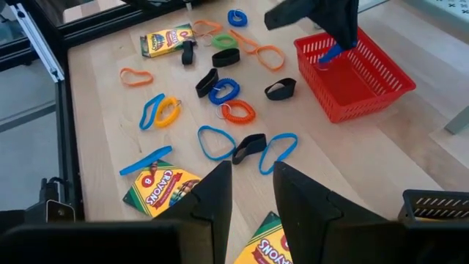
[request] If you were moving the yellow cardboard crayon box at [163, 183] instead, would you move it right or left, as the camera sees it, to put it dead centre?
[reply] right
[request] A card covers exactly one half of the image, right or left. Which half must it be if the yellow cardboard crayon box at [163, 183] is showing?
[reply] right
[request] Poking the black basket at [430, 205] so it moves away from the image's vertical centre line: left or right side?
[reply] left
